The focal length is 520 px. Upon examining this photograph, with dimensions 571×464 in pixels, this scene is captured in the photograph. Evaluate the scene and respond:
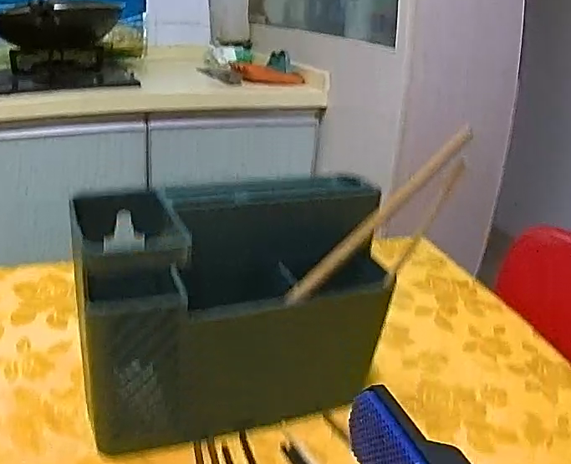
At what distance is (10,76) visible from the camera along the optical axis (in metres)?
1.012

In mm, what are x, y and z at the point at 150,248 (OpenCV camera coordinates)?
(-67, 8, 249)

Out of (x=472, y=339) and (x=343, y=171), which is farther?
(x=343, y=171)

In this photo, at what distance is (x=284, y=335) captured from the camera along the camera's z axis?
0.318 m

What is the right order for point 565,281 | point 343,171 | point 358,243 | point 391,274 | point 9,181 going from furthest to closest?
point 343,171 → point 9,181 → point 565,281 → point 391,274 → point 358,243

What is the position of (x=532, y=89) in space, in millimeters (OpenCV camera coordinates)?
(1136, -619, 2047)

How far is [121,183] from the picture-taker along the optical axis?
986 millimetres

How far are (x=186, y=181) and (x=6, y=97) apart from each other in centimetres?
40.5

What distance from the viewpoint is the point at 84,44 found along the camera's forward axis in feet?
3.513

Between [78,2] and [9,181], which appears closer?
[9,181]

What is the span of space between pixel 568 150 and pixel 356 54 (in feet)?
4.763

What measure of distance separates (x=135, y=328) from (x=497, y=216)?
2.365 m

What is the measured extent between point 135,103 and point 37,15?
28.4 cm

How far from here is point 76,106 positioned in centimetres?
88.5

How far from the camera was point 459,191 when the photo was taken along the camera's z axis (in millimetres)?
1009

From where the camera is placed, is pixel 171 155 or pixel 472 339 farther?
pixel 171 155

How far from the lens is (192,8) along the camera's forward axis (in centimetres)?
142.1

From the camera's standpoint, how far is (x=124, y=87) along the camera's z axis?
98.0 centimetres

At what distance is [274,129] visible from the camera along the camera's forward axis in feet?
3.551

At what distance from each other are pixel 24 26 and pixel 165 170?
1.431 ft

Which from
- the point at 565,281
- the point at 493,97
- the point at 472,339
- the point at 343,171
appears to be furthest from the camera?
the point at 343,171

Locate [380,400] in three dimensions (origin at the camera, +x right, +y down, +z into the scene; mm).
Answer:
(22, 36, 108)

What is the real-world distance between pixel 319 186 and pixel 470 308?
296mm
